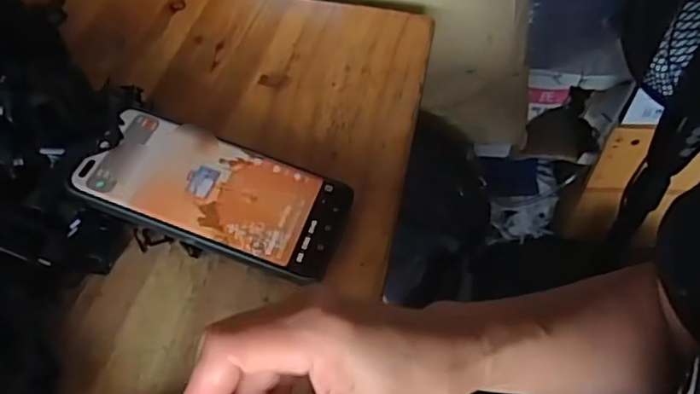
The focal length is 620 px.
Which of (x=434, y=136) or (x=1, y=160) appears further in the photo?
(x=434, y=136)

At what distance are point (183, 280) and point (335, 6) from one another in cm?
30.8

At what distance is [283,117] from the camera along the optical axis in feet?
1.530

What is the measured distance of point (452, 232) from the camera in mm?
647

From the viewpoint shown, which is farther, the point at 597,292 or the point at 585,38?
the point at 585,38

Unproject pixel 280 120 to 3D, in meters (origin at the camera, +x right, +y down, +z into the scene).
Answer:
(-0.052, -0.057, 0.462)

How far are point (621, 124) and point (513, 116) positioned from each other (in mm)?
415

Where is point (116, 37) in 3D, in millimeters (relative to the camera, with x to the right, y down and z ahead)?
(-198, -136, 523)

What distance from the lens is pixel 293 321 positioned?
0.238 m

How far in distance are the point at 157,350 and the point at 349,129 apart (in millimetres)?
209

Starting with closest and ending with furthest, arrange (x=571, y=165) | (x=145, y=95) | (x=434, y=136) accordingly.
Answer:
(x=145, y=95) → (x=434, y=136) → (x=571, y=165)

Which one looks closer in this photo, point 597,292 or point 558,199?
point 597,292

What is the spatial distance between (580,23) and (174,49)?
2.023ft

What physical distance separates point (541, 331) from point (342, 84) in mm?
267

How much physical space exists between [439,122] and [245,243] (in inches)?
15.80

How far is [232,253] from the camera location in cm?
36.2

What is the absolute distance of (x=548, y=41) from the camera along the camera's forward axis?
88.8cm

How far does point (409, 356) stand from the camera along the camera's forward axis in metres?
0.250

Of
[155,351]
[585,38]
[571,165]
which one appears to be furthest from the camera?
[571,165]

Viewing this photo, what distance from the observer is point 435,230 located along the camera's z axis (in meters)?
0.645

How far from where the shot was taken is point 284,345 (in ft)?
0.770

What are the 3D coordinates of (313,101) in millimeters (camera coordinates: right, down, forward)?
(-28, -75, 481)

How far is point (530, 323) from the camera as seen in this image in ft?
0.997
